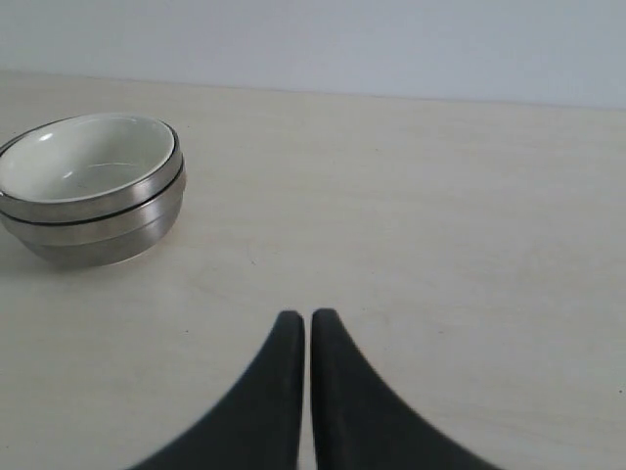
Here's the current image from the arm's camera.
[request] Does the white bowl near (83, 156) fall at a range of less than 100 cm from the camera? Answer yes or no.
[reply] Yes.
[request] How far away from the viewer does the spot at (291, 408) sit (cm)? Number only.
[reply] 7.6
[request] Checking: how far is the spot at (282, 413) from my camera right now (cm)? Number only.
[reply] 7.4
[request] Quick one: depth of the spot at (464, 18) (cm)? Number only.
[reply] 58.5
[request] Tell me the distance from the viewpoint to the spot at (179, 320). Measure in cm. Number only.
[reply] 34.0
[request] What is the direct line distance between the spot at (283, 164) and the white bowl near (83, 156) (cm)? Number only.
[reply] 19.1
